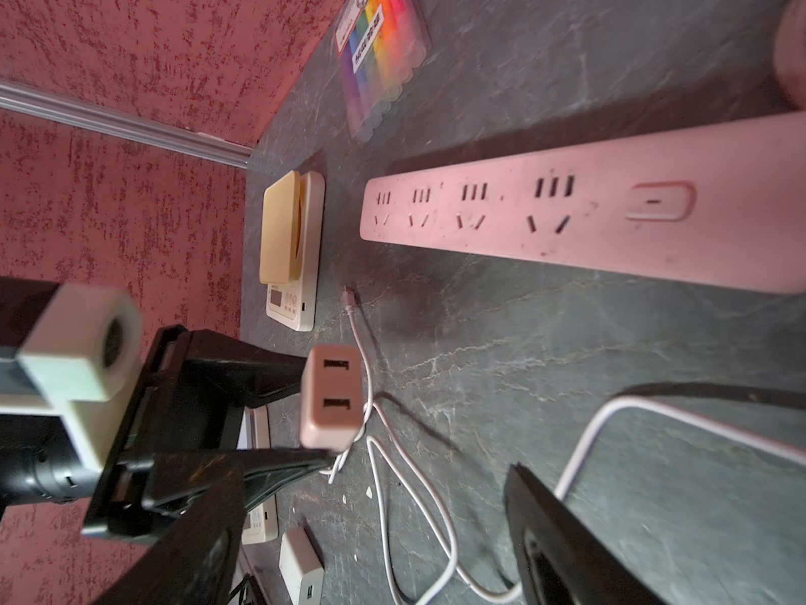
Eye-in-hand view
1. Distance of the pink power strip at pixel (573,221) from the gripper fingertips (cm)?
approximately 11.8cm
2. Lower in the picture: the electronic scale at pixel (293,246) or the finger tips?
the finger tips
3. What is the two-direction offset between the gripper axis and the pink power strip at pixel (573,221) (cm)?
right 7.9cm, then up 5.3cm
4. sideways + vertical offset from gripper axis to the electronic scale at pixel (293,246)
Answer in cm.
left 9.1cm, then down 3.8cm
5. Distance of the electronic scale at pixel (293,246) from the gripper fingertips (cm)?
approximately 32.4cm
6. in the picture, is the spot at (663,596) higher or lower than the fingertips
lower
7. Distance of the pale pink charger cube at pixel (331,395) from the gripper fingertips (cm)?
approximately 6.3cm
